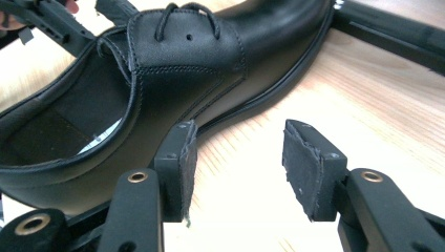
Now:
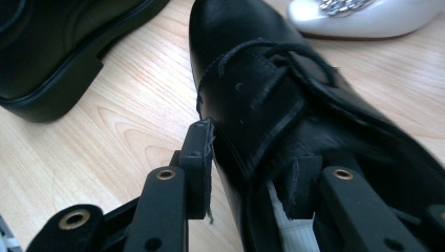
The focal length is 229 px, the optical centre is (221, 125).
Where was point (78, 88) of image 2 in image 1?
hidden
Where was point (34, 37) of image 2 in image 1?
[122, 154]
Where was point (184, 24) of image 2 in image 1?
hidden
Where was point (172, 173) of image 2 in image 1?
on the gripper
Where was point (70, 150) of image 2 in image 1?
out of view
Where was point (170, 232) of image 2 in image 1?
on the gripper
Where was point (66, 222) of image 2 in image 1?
on the gripper
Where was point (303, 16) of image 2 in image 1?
out of view
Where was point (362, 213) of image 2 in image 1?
on the gripper
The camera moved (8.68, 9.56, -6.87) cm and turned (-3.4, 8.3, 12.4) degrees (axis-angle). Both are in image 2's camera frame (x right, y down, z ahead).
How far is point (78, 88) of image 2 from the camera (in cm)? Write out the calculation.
Match in image 1: hidden, so can't triangulate
Depth ≈ 23.5 cm
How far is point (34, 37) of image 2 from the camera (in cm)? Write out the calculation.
Match in image 1: (122, 154)
Lens distortion: small
Corrected for the turn = (122, 154) rotated by (3.4, -8.3, -12.4) degrees = (89, 168)
Disparity in y = 168 − 37 = 131 px
Pixels from centre = 168 − 125 = 43 px
Depth = (focal length × move down − pixels from centre × move ahead) ÷ disparity = (229 × 9.56 − 43 × (-6.87)) ÷ 131 = (2189.24 − (-295.41)) ÷ 131 = 2484.65 ÷ 131 = 19.0 cm
